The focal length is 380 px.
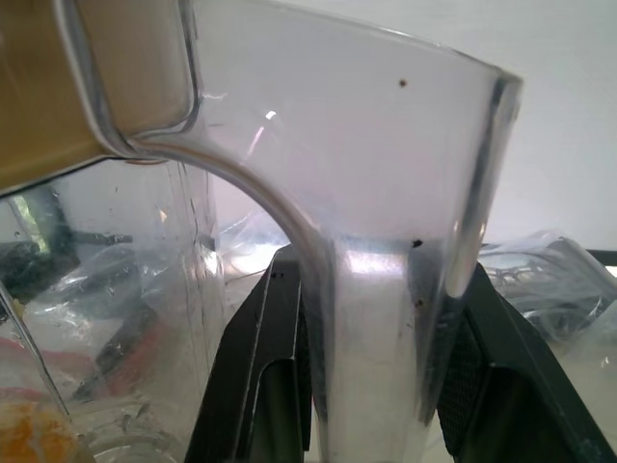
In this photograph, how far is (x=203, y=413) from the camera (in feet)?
0.187

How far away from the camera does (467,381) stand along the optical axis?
62 millimetres

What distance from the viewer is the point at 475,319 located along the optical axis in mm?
65

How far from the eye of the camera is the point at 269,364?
0.200 feet

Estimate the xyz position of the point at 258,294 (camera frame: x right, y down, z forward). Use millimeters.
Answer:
(-8, 12, 69)

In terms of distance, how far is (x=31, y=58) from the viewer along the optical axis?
8.0cm

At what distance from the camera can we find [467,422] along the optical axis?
6.4cm

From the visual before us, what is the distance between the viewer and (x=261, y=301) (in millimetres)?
68

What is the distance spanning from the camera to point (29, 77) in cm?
8.0

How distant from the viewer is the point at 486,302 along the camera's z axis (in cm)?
6.8
